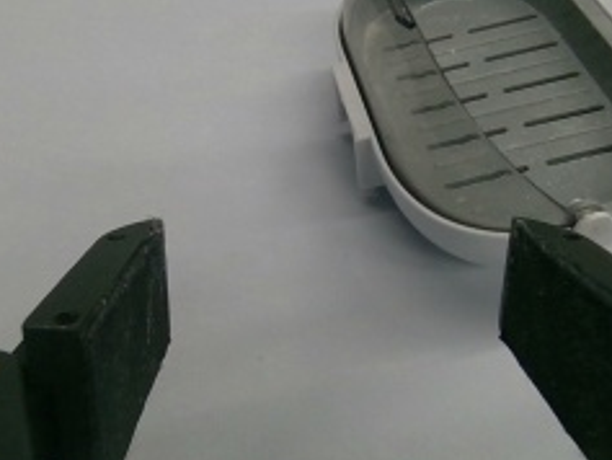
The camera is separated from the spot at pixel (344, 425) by 154 millimeters.
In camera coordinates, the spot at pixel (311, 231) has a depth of 190 millimeters.
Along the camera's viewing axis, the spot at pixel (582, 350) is 82 millimeters out.
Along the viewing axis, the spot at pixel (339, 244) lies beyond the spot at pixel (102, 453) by 119 millimeters.
